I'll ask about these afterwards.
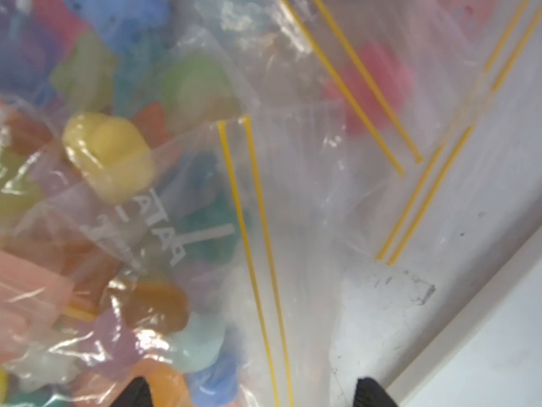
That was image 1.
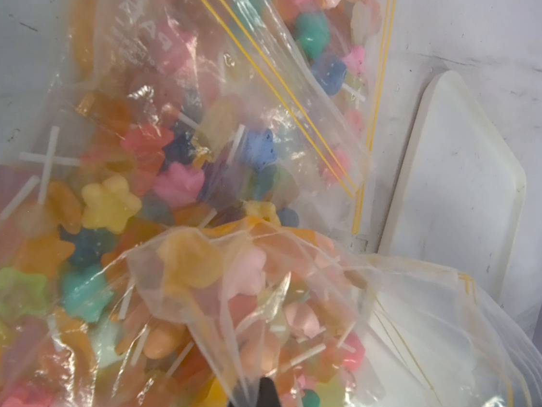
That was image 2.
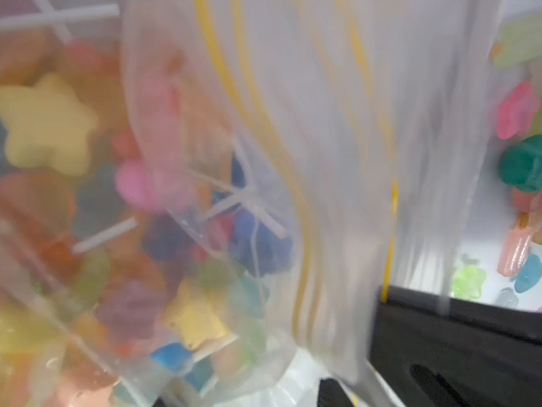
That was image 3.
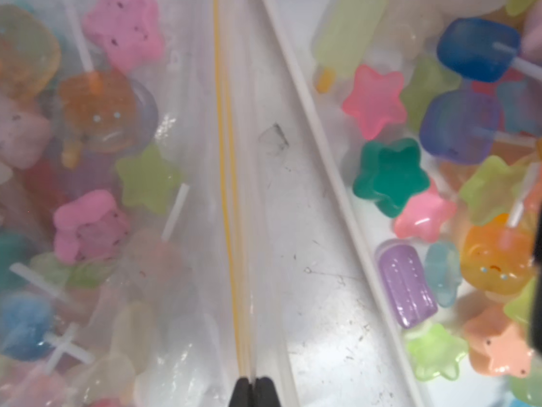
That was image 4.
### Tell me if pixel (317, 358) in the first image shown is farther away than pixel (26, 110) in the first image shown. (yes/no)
Yes

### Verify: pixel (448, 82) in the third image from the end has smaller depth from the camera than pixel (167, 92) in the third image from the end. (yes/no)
No

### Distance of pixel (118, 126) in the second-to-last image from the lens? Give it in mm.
86

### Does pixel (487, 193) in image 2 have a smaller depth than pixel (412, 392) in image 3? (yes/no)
No

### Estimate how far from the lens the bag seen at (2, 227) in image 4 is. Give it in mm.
99

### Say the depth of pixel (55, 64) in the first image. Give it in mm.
74

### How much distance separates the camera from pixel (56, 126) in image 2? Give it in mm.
128

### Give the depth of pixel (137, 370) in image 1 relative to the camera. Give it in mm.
97

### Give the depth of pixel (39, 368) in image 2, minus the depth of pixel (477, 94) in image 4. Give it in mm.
22

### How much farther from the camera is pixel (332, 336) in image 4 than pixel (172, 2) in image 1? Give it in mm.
50

